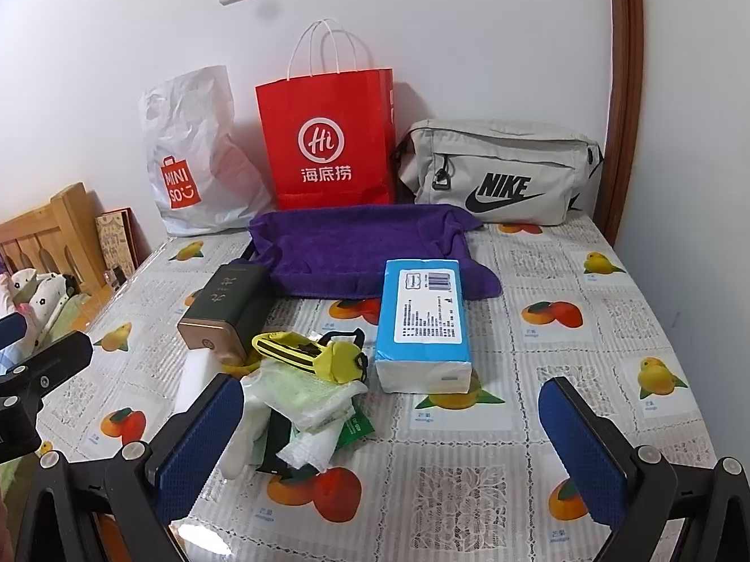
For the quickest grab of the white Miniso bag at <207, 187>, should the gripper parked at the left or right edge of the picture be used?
left
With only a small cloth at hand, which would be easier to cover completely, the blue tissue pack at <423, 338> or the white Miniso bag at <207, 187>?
the blue tissue pack
